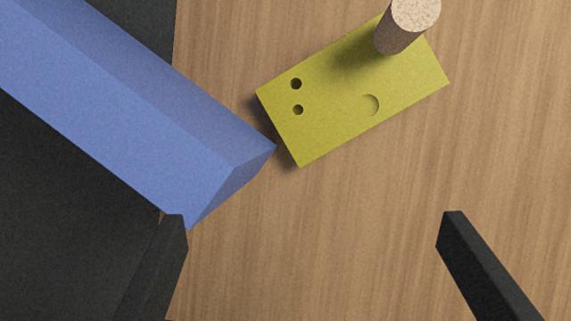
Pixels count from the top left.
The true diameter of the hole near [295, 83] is 1 centimeter.
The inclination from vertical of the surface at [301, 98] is 90 deg.
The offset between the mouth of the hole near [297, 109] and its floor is 1 centimeter.
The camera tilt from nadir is 8 deg.
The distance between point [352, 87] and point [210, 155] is 15 centimeters.
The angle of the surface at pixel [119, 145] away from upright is 90 deg.
